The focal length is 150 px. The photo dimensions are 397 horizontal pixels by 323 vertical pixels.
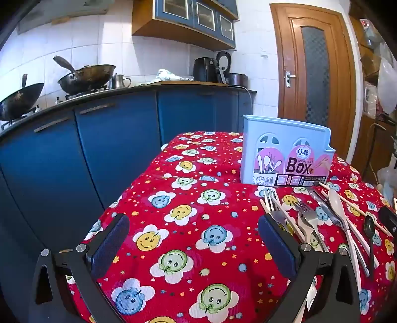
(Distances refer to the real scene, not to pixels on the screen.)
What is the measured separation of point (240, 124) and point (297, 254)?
1.436 meters

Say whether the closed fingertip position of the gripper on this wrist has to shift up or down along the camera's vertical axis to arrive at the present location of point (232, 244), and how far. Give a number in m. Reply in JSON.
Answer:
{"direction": "down", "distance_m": 0.044}

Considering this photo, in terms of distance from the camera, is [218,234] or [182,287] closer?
[182,287]

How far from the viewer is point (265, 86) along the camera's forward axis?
132.1 cm

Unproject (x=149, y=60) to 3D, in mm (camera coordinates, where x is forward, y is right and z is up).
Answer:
(977, -379, 892)

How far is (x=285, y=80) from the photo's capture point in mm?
1131

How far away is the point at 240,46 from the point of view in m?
1.254

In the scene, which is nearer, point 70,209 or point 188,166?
point 188,166

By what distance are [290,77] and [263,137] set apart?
58.15 inches

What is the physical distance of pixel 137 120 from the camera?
613mm

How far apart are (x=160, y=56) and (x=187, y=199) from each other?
134.2 cm

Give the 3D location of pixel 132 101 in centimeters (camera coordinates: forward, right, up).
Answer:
(55.8, -26.4, 28.8)

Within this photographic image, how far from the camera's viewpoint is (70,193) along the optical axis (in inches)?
17.93

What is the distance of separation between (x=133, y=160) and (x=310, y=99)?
5.198ft

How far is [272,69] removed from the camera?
1.177 meters

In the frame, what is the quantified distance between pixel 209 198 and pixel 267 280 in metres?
0.136

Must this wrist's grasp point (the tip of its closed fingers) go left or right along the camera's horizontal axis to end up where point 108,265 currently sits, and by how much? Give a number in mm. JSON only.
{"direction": "left", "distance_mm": 50}

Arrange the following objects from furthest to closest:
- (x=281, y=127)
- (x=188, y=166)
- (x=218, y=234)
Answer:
(x=188, y=166) > (x=281, y=127) > (x=218, y=234)

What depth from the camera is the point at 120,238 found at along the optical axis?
8.9cm

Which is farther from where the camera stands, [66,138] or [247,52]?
[247,52]

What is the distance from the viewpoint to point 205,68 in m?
1.085

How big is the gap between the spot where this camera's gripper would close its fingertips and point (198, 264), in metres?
0.056

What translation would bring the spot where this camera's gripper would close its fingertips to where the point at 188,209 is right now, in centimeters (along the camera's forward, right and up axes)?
(6.7, -0.9, -1.7)

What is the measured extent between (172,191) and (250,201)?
0.386ft

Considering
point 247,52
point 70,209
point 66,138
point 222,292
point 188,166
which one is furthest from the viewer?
point 247,52

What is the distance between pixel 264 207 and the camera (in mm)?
186

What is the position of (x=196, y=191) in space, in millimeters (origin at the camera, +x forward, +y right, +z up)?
(234, 2, -32)
